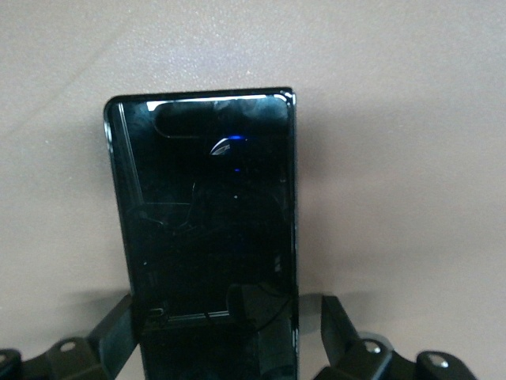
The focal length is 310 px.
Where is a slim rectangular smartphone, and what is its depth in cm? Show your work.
Location: (202, 161)
Edge pixels: (122, 236), (295, 233)
Size in pixels = sqrt((295 - 122)^2 + (236 - 233)^2) = 173 px
Physical size ≈ 6.8 cm
Depth = focal length * physical size / size in pixels = 310 * 6.8 / 173 = 12.2 cm
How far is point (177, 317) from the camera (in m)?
0.129
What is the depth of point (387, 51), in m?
0.117
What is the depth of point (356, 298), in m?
0.145
